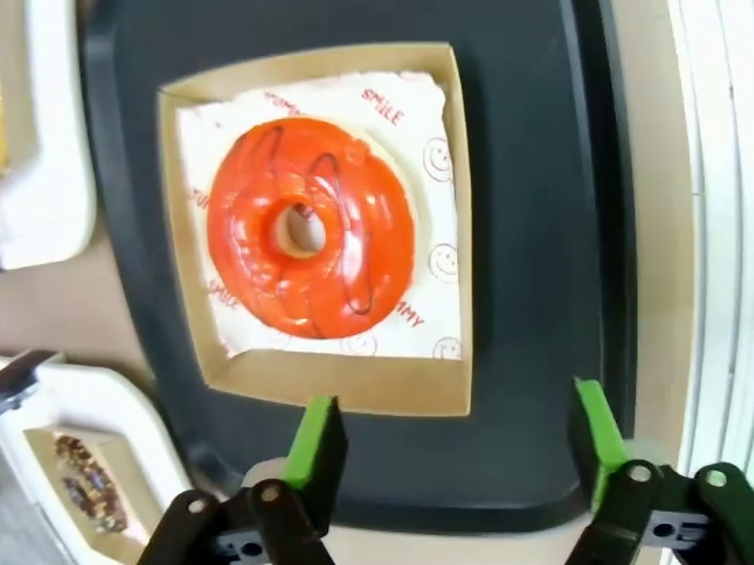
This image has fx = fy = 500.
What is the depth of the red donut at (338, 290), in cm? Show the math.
Actual span: about 9.5 cm
Edges: (311, 119), (311, 337)
Span in pixels = 337 - 119 = 218 px
Distance from the camera = focal length * actual span / span in pixels = 500 * 9.5 / 218 = 21.8 cm
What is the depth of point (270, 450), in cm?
27.5
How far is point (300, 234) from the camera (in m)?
0.220
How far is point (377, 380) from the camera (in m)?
0.232
